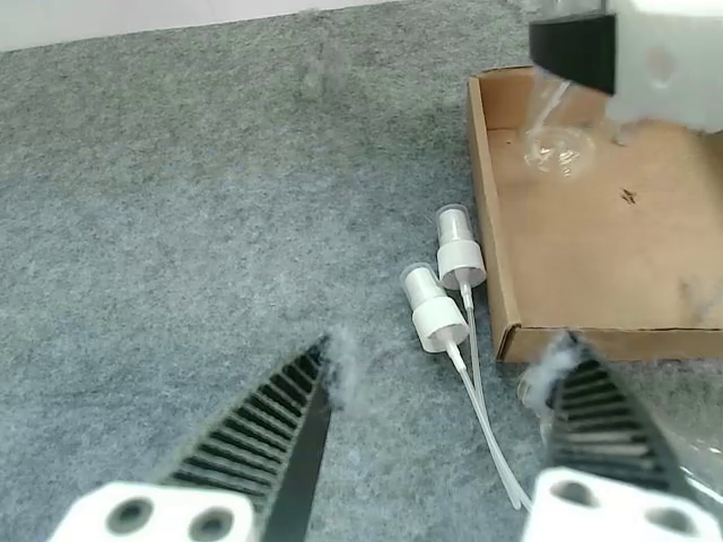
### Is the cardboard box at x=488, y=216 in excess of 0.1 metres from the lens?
Yes

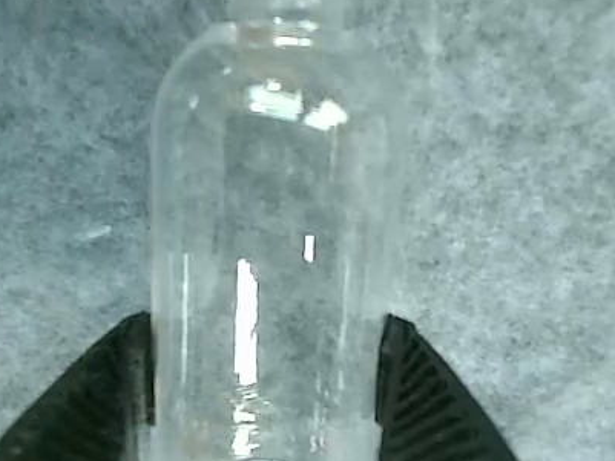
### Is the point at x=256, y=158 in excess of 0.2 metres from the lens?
No

